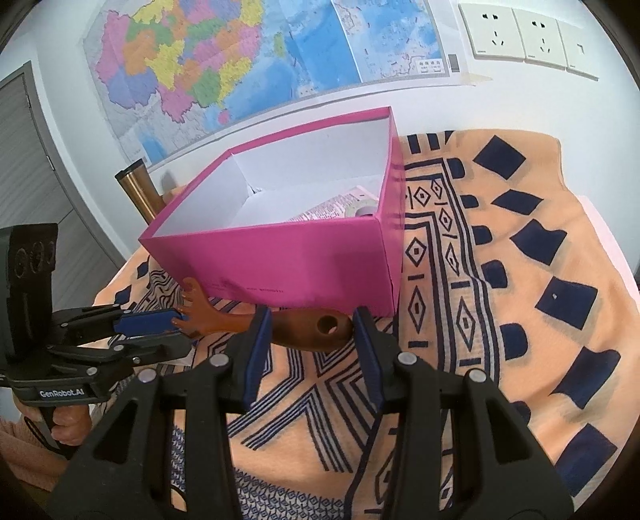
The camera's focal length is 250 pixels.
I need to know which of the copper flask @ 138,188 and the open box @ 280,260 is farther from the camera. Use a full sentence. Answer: Of the two, the copper flask @ 138,188 and the open box @ 280,260, the farther is the copper flask.
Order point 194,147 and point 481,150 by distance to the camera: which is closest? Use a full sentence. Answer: Checking point 194,147 against point 481,150, the one with less depth is point 481,150.
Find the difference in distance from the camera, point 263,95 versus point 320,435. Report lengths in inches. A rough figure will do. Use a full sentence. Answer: Taking point 320,435 as the reference, point 263,95 is farther away by 9 inches.
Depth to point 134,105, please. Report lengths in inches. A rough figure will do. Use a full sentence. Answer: In camera coordinates, point 134,105 has a depth of 18 inches.
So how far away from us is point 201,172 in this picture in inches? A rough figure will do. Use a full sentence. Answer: Point 201,172 sits 14 inches from the camera.
